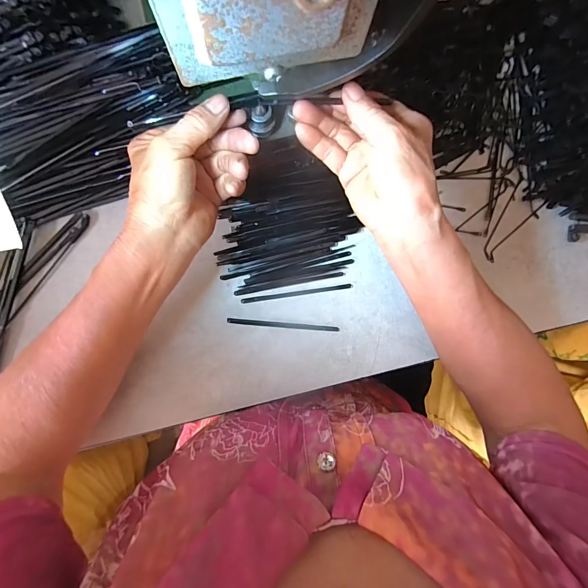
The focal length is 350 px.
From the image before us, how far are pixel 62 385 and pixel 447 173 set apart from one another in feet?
1.181

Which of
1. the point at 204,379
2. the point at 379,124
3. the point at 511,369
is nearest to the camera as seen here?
the point at 379,124

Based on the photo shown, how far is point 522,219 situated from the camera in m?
0.333

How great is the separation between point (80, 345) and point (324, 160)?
22.1cm

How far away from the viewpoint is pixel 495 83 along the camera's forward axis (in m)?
0.332

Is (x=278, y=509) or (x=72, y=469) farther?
(x=72, y=469)

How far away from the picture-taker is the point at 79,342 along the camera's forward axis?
227 millimetres

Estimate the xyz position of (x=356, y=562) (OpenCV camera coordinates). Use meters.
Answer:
(0.031, 0.134, 0.172)

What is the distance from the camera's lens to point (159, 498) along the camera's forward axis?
0.688ft

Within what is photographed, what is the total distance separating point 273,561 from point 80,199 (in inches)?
12.17

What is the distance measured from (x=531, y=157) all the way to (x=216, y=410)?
380 millimetres

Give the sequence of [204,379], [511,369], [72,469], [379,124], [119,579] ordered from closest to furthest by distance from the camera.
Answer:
[119,579], [379,124], [511,369], [204,379], [72,469]

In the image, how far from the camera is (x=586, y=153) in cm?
31.7

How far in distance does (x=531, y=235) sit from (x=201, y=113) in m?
0.316

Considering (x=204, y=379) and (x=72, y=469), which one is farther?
(x=72, y=469)

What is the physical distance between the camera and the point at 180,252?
239 mm

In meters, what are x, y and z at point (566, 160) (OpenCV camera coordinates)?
(0.255, -0.125, 0.324)

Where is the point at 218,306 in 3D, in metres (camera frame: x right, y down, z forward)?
(-0.069, 0.012, 0.314)

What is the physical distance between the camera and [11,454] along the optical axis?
219 mm

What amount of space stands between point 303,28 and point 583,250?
0.344 metres

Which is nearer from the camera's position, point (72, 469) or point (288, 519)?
point (288, 519)

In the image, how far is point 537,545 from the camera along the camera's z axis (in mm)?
185

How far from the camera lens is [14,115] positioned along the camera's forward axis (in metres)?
0.266
